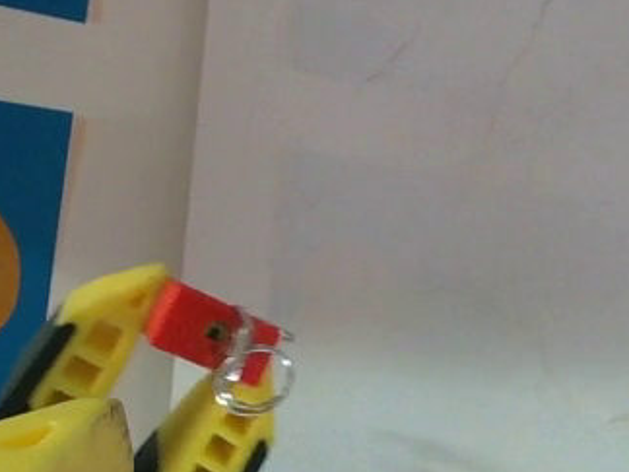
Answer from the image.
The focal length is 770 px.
depth of the spot at pixel column 364, row 249:
46.9 cm
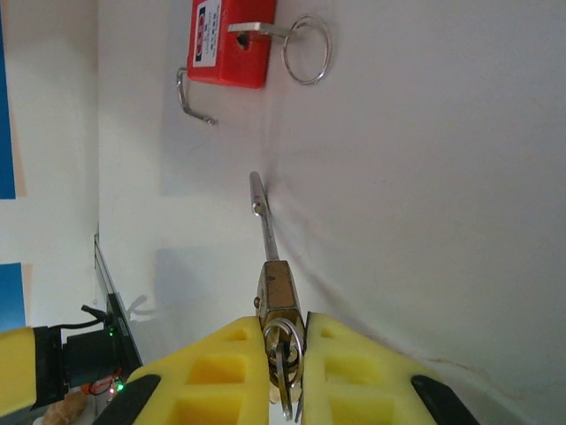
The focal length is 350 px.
depth of the spot at pixel column 504, row 84:
7.3 cm
